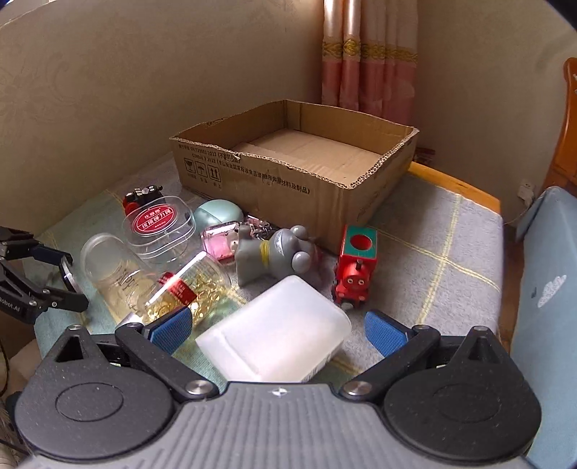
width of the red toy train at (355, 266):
2.8 cm
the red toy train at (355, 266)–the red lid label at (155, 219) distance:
19.6 cm
